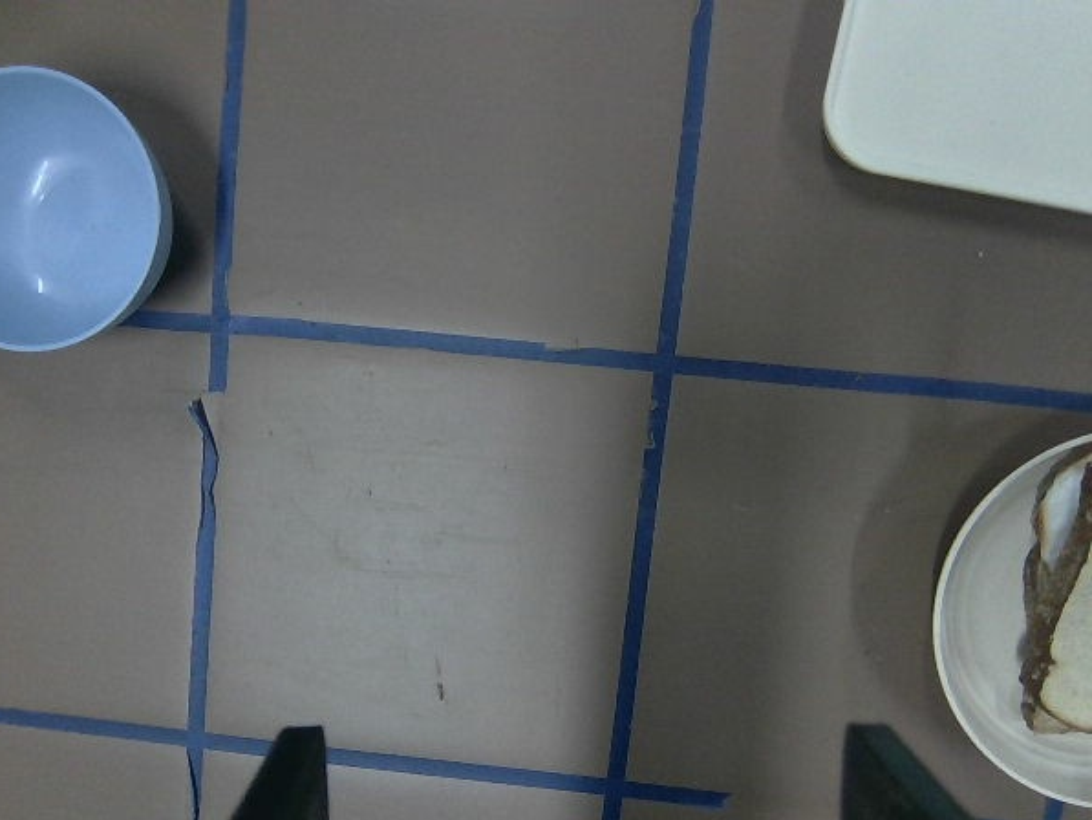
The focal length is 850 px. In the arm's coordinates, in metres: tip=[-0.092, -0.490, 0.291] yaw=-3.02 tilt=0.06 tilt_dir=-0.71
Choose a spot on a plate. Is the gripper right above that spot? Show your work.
Plate: pixel (979, 621)
Where the gripper would land: (562, 509)
Offset right in the picture ~ 0.220 m
Offset up in the picture ~ -0.062 m
Picture right, in the arm's axes = (cos(yaw), sin(yaw)) = (cos(-3.02), sin(-3.02)) = (-0.993, -0.121)
Picture up, in the arm's axes = (-sin(yaw), cos(yaw)) = (0.121, -0.993)
Move = offset right * picture right + offset up * picture up = 0.220 * (-0.993, -0.121) + (-0.062) * (0.121, -0.993) = (-0.226, 0.035) m
Target = tip + move = (-0.092, -0.490) + (-0.226, 0.035) = (-0.318, -0.455) m
Length of the move = sqrt((-0.226)**2 + 0.035**2) = 0.229 m
Lined up (within 0.02 m)? 0.229 >= 0.02, so no
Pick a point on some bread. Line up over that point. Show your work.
Bread: pixel (1058, 571)
Where the gripper would land: (562, 509)
Offset right in the picture ~ 0.245 m
Offset up in the picture ~ -0.031 m
Picture right, in the arm's axes = (cos(yaw), sin(yaw)) = (cos(-3.02), sin(-3.02)) = (-0.993, -0.121)
Picture up, in the arm's axes = (-sin(yaw), cos(yaw)) = (0.121, -0.993)
Move = offset right * picture right + offset up * picture up = 0.245 * (-0.993, -0.121) + (-0.031) * (0.121, -0.993) = (-0.247, 0.001) m
Target = tip + move = (-0.092, -0.490) + (-0.247, 0.001) = (-0.339, -0.489) m
Length of the move = sqrt((-0.247)**2 + 0.001**2) = 0.247 m
Already lined up (within 0.02 m)? 0.247 >= 0.02, so no
